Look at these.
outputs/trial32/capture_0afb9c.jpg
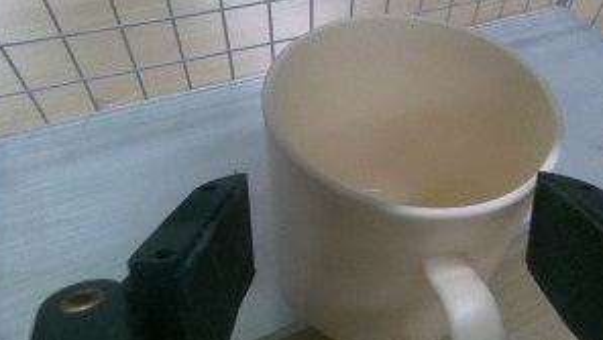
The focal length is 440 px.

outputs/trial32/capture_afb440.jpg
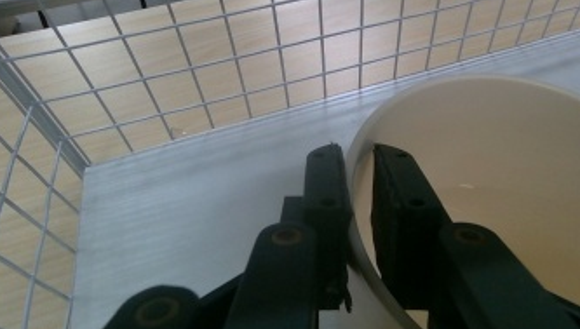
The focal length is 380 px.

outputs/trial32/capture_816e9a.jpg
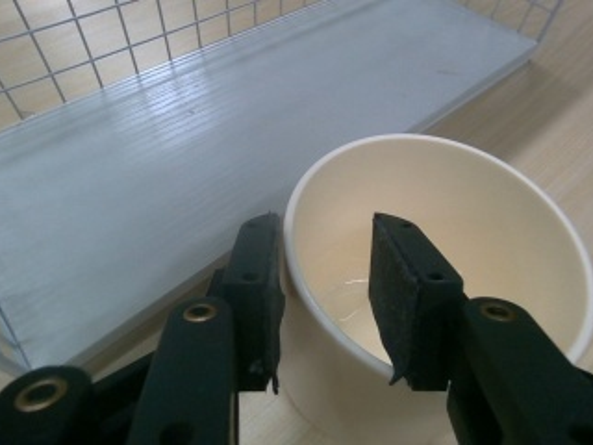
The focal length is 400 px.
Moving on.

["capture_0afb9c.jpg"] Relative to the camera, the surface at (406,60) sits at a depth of 17.1 centimeters.
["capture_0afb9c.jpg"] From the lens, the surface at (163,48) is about 31.3 centimeters away.
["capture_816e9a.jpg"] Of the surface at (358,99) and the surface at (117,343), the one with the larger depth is the surface at (358,99).
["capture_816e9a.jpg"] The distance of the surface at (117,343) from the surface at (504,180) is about 17.1 centimeters.
